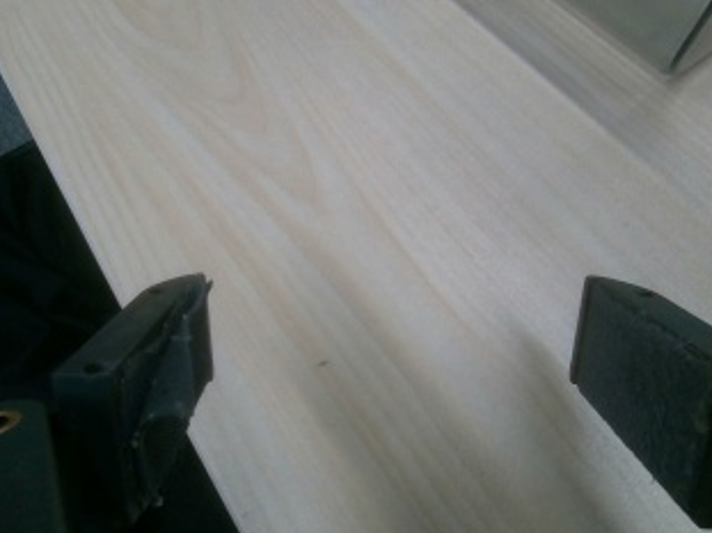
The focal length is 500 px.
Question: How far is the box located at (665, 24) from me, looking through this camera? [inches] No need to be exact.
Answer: Around 6 in

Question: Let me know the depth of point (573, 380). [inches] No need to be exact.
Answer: Around 5 in

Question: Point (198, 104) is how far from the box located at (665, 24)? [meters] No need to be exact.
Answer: Around 0.14 m

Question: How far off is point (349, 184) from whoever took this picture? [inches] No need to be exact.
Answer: Around 6 in

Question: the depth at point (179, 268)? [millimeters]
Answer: Around 141 mm

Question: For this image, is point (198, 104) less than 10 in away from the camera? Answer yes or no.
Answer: Yes

